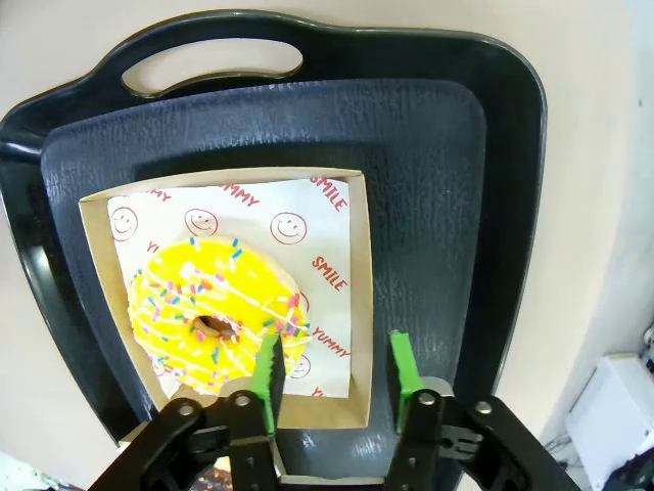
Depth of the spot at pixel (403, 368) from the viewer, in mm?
It's roughly 116 mm from the lens.
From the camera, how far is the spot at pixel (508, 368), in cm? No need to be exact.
Roughly 23 cm from the viewpoint.
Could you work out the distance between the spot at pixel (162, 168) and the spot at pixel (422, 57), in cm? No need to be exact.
Looks like 13 cm.
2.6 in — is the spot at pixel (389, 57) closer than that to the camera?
No
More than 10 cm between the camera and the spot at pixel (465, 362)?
Yes
